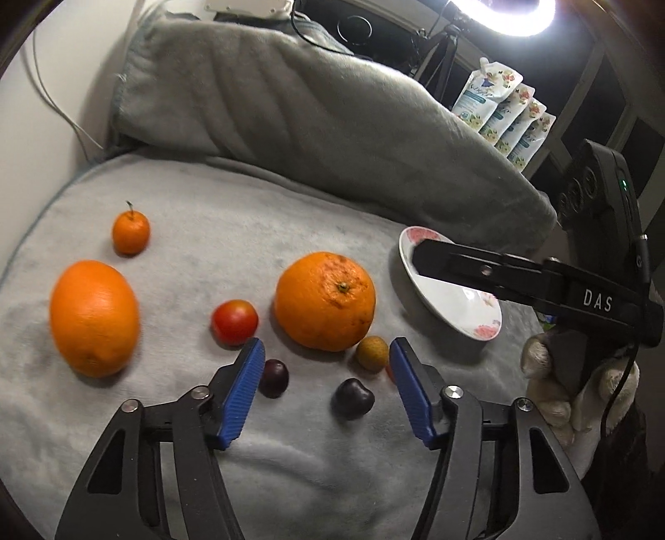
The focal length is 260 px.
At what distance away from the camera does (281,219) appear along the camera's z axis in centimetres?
27.3

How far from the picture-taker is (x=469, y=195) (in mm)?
357

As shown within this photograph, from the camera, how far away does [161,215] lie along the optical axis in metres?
0.207

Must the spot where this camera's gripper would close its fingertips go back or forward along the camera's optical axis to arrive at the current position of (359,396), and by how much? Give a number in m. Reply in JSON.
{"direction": "forward", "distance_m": 0.023}

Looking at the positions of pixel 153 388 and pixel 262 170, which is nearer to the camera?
pixel 153 388

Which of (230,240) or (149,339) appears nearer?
(149,339)

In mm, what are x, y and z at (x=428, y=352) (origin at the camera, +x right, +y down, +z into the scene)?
(100, 76, 232)

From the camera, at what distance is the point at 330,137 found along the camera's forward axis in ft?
0.914

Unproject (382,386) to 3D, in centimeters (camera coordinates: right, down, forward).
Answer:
(4.4, 8.8, 18.7)

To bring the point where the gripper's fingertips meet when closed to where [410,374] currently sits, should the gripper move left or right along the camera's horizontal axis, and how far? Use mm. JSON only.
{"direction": "right", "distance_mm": 31}

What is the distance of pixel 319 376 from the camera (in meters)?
0.175

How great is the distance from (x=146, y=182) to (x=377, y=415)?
327mm

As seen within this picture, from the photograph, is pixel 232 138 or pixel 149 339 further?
pixel 232 138

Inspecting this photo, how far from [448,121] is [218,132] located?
0.985 feet

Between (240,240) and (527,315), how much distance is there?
1.743 feet

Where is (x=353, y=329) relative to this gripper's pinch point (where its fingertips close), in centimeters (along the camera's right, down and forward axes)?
(1.8, 0.1, 3.7)

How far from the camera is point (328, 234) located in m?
0.292

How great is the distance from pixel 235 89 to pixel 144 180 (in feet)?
0.491

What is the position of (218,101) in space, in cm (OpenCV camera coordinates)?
(-13.2, -21.1, 23.5)

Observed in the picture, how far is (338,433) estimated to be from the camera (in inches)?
5.83

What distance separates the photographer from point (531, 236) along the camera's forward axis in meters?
0.437

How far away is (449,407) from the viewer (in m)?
0.067

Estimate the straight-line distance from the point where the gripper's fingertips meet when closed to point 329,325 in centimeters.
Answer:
3.0

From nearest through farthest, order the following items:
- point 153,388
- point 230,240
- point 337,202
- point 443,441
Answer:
1. point 443,441
2. point 153,388
3. point 230,240
4. point 337,202

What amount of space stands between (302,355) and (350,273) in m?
0.070

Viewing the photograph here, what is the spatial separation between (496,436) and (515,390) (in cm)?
27.8

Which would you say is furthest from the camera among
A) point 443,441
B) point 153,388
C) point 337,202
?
point 337,202
